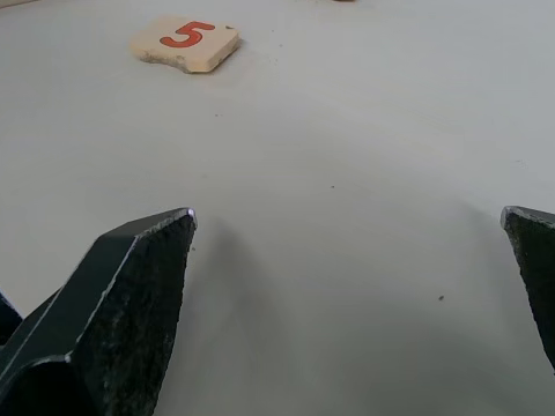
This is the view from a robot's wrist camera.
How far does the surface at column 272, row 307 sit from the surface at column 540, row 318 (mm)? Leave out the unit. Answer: 56
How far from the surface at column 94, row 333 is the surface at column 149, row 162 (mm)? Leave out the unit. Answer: 83
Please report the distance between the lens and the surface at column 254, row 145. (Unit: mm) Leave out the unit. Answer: 143
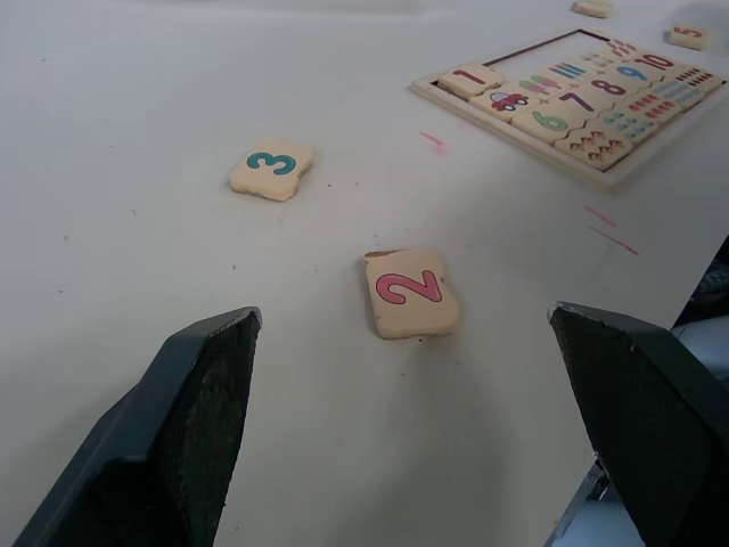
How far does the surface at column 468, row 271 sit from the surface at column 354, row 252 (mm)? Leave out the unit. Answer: 42
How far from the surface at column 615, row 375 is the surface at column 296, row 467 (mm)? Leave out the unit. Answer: 74
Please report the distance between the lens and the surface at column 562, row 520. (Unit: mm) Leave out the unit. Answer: 109
